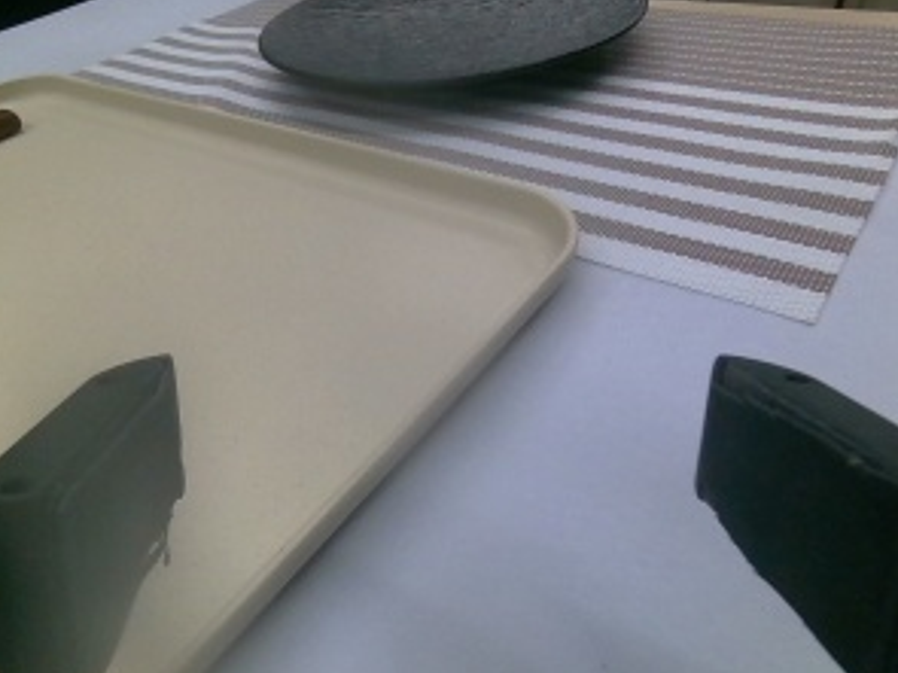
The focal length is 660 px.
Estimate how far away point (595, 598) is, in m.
0.127
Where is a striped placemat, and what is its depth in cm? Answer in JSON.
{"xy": [710, 138], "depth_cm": 26.0}
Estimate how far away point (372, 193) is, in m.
0.253
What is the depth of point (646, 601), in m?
0.125
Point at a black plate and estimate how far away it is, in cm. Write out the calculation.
Pixel: (372, 35)
Edges: (263, 35), (616, 35)
Size in the image = 616 - 263 = 353 px
Physical size: about 18.9 cm
Depth = focal length * physical size / size in the image = 660 * 18.9 / 353 = 35.3 cm
